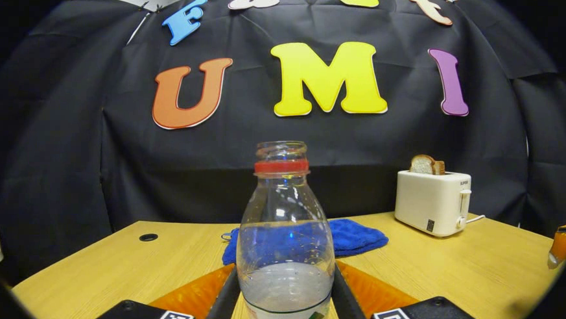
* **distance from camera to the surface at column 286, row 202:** 10.3 cm.
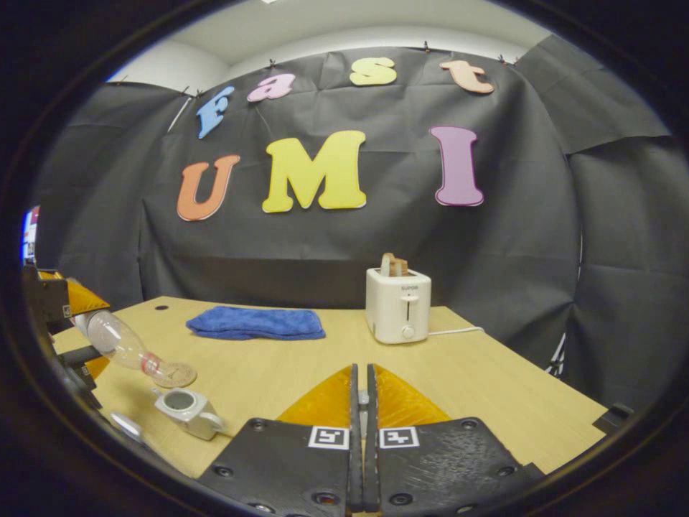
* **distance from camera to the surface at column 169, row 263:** 78.0 cm.
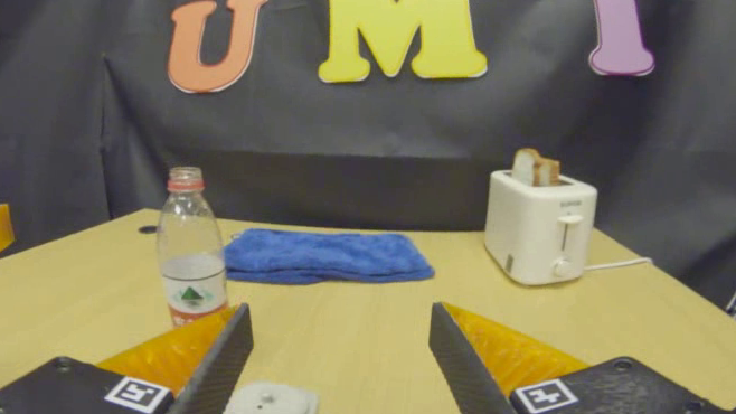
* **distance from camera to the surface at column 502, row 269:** 55.6 cm.
